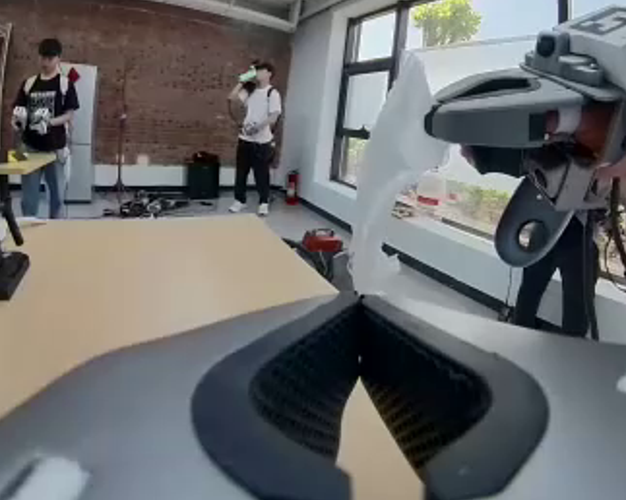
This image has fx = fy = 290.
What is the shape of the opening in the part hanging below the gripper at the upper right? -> The opening is round.
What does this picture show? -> A close-up gripper holds a translucent white plastic item near a second gripper over a light wooden table, with people standing in a brick-walled room with large windows.
quick check: point <382, 97> or point <249, 24> closer to cam? -> point <382, 97>
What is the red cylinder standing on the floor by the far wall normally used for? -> Putting out fires
How far is the point at <392, 173> from where the picture was taken? (in m) -> 0.17
Give the depth of point <280, 55> relative to the camera. (in m) -> 3.73
